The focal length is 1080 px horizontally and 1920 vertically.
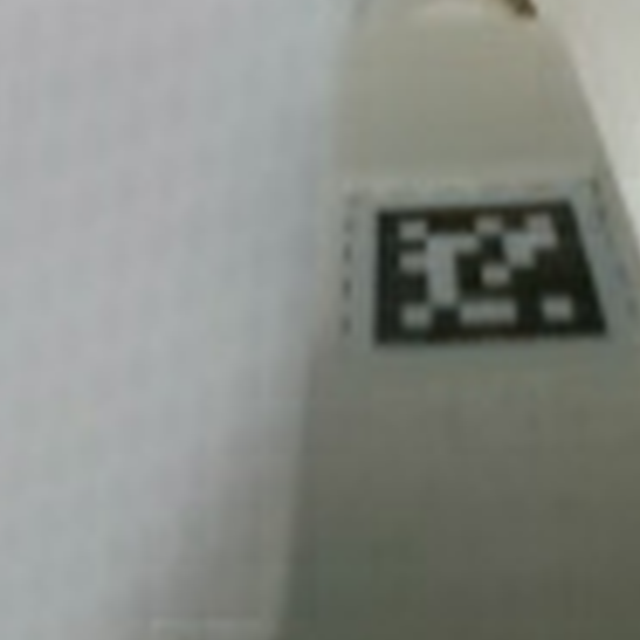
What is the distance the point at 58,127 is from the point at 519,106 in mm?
85

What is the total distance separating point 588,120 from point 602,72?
2.9 cm

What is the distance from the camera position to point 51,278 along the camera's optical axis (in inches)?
7.43

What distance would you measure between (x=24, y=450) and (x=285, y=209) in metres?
0.051

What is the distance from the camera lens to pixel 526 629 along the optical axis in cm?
6.9

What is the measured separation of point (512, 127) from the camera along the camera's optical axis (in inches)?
4.98

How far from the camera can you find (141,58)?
0.181 meters

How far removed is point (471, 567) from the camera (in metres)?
0.073

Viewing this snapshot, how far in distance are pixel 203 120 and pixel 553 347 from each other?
0.101 meters

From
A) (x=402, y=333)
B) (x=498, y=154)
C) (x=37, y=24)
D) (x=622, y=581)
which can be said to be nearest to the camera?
(x=622, y=581)

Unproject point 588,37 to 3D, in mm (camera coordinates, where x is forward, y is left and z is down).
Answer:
(152, -39, -23)

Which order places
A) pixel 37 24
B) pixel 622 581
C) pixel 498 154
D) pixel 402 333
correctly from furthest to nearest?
1. pixel 37 24
2. pixel 498 154
3. pixel 402 333
4. pixel 622 581

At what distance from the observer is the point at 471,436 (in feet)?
0.274

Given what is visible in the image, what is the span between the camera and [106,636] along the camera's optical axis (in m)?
0.201

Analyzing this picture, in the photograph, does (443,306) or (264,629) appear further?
(264,629)

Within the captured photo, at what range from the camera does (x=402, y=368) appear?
91 millimetres

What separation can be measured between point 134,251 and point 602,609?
5.07 inches

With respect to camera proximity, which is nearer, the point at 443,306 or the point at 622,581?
the point at 622,581

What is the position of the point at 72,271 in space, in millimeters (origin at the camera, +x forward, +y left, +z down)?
(188, 41, -5)

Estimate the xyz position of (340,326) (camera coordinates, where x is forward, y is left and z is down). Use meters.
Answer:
(0.096, -0.002, 0.000)

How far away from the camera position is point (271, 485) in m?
0.195

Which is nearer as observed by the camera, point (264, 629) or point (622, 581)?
point (622, 581)

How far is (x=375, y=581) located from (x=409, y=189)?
0.047m
